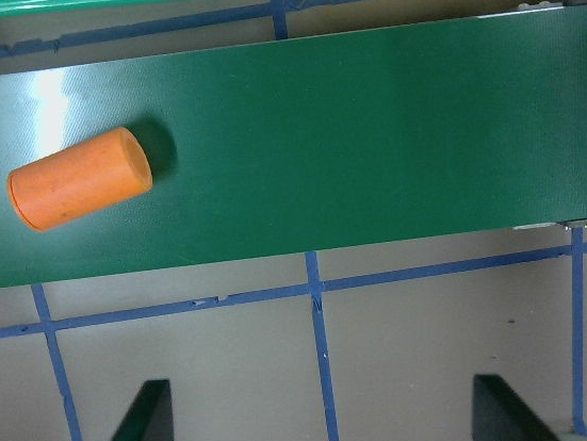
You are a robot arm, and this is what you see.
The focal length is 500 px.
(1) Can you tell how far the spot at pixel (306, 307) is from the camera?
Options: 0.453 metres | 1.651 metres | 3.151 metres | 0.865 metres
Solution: 0.453 metres
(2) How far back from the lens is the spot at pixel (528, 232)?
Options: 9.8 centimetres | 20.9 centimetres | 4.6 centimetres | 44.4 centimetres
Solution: 44.4 centimetres
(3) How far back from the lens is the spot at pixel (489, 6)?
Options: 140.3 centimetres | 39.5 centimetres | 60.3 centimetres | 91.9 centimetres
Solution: 39.5 centimetres
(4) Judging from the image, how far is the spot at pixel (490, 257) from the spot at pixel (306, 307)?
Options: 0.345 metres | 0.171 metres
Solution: 0.171 metres
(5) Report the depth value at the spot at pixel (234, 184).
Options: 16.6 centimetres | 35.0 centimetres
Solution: 35.0 centimetres
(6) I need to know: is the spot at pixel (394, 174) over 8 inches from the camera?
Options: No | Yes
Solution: Yes
